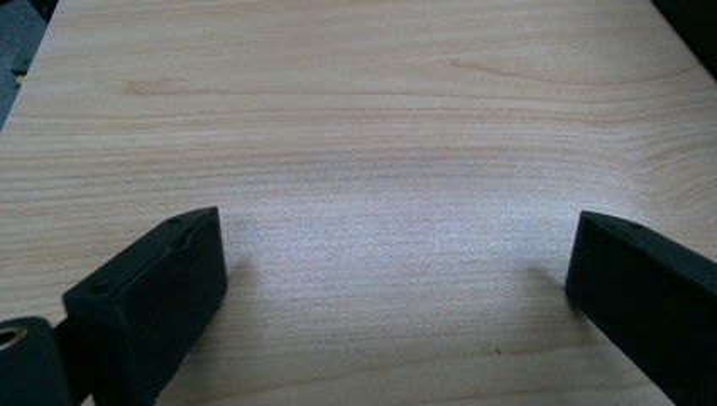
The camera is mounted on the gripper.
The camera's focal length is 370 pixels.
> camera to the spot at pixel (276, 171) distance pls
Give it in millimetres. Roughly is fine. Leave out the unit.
113
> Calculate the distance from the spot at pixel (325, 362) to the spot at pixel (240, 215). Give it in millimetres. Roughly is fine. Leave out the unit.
47
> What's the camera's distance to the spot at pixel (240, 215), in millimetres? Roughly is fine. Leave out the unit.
106
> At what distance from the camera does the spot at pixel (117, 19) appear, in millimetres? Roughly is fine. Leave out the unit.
145
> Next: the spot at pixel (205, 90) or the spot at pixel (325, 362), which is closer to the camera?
spot at pixel (325, 362)
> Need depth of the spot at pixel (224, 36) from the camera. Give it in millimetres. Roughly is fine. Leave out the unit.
140
